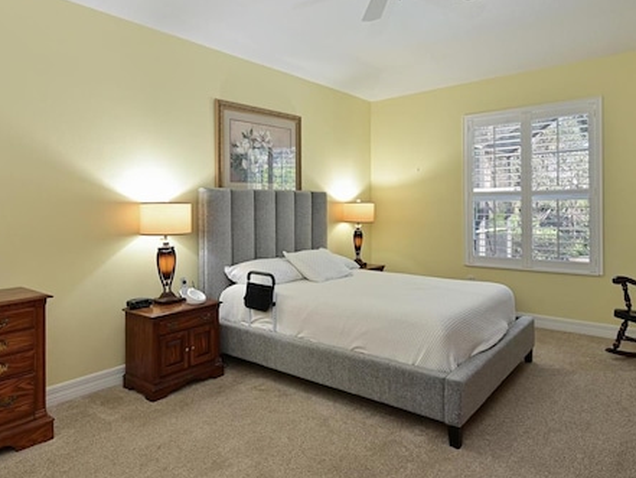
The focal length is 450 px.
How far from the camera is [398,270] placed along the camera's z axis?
5.83m

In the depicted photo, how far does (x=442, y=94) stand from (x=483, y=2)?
210cm

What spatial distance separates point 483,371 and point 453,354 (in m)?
0.25

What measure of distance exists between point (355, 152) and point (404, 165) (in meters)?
0.65

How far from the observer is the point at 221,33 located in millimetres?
3776

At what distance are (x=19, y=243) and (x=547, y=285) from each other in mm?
4706

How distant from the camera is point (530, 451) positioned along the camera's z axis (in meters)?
2.40

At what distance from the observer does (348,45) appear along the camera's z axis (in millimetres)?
4099

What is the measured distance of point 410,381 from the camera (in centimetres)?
264

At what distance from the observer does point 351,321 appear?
302 cm

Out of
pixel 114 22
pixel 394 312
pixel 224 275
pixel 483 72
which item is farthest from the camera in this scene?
pixel 483 72

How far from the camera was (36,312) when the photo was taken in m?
2.62

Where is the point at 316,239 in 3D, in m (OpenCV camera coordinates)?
(-0.01, 0.00, 5.00)

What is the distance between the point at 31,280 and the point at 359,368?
2236 mm

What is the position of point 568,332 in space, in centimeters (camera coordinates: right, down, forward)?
(257, 95, 453)

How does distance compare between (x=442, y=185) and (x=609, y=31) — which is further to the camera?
(x=442, y=185)

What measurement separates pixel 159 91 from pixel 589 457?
382cm

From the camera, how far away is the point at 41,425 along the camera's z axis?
260cm

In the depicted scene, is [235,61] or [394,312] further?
[235,61]

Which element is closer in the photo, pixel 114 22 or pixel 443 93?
pixel 114 22

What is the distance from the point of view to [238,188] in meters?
4.31

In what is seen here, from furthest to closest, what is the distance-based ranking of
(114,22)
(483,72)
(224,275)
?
1. (483,72)
2. (224,275)
3. (114,22)

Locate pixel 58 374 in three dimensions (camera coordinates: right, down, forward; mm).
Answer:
(-1775, 925, 3176)
